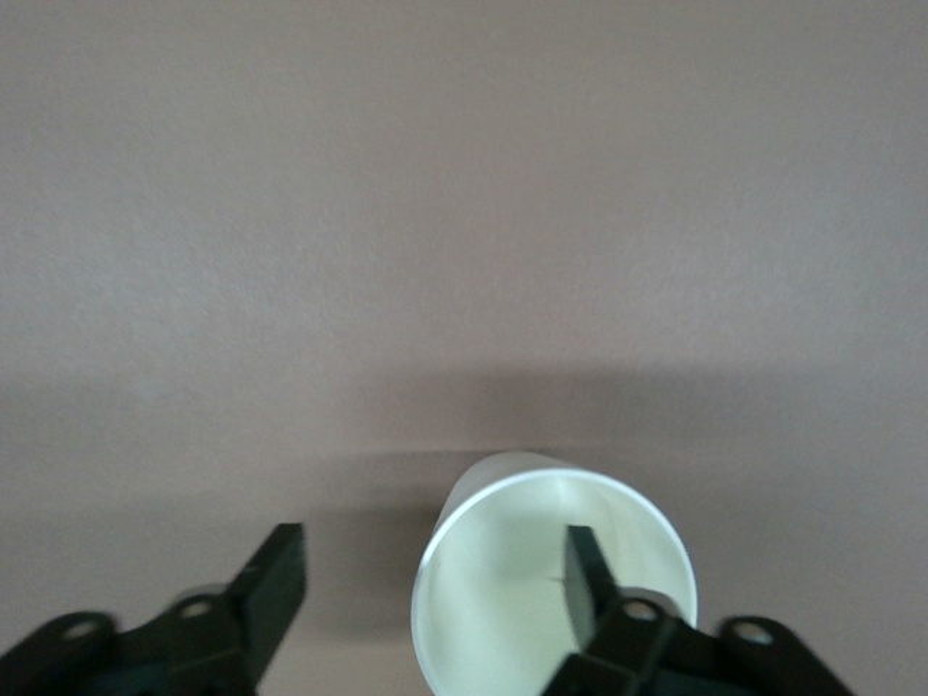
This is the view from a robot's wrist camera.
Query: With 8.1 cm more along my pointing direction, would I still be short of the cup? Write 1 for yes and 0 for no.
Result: 0
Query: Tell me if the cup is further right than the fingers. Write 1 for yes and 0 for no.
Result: 1
